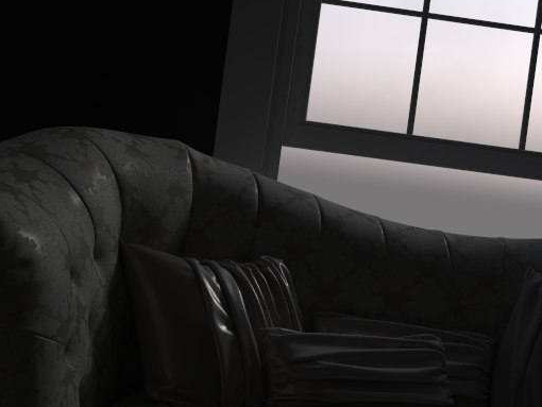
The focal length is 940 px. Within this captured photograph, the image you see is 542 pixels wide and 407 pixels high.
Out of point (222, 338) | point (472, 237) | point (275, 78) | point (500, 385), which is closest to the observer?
point (222, 338)

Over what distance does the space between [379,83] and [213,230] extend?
1.06 meters

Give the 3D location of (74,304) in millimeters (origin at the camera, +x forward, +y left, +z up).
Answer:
(2090, 428, -221)

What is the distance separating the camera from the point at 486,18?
348 centimetres

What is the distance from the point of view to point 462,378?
2.63 m

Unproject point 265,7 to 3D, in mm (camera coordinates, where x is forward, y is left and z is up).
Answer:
(3367, 20, 699)

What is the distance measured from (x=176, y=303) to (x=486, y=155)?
5.05 ft

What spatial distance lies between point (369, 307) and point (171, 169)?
714mm

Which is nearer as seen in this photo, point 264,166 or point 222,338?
point 222,338

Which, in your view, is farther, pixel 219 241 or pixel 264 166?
pixel 264 166

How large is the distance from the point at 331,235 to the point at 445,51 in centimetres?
102

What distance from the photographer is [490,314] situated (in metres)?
2.83

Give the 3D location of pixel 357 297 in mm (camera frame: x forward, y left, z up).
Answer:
(2814, -260, -280)

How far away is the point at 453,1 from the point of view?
11.4 ft

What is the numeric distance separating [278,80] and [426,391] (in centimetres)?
143

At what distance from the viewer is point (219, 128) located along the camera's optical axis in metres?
3.38

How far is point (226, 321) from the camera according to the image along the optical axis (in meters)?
2.43

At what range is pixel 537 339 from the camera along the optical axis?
261 cm

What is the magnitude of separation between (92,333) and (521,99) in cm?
194

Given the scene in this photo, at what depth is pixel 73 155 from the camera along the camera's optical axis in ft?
7.91

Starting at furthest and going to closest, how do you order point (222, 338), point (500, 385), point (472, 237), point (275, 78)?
1. point (275, 78)
2. point (472, 237)
3. point (500, 385)
4. point (222, 338)

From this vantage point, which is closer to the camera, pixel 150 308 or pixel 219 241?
pixel 150 308

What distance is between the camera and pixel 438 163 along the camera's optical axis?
3467 mm
